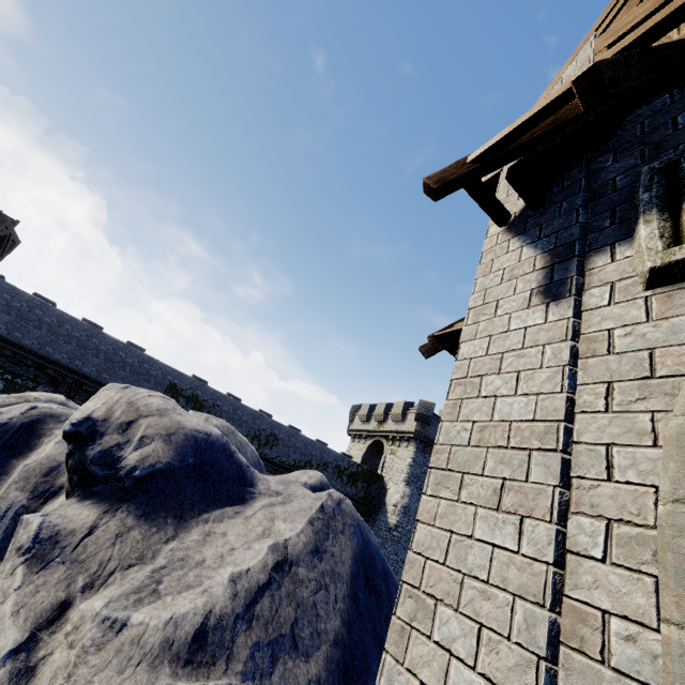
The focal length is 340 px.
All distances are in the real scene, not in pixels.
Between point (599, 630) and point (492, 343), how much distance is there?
1769mm

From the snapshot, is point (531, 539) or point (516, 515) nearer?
point (531, 539)

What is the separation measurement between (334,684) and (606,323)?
10.0 feet

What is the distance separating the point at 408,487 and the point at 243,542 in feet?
86.8

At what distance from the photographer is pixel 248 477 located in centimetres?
422

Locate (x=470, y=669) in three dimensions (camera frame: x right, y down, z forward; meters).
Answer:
(0.63, 1.61, 1.69)

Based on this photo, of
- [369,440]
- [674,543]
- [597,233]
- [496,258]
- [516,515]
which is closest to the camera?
[674,543]

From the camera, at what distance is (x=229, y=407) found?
23.2 m

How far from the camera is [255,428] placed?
78.2ft

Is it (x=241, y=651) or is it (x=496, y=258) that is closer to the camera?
(x=241, y=651)

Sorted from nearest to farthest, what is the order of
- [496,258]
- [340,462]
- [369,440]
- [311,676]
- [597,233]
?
[311,676] → [597,233] → [496,258] → [340,462] → [369,440]

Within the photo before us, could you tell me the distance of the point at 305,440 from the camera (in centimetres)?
2570

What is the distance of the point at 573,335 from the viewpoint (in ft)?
7.30

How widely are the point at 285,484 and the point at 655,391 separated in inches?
165

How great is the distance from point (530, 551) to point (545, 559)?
0.08m

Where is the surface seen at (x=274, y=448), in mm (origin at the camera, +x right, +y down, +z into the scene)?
(-4825, 7560, 24312)

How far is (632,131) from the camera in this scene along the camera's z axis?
9.29 ft

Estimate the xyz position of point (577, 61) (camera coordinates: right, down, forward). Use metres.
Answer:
(2.79, -3.34, 4.07)

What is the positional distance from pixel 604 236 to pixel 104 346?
23.6 m

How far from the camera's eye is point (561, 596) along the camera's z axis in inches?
62.8

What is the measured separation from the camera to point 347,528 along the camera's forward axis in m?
3.93

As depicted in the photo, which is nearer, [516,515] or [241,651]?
[516,515]

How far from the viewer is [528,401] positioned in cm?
221
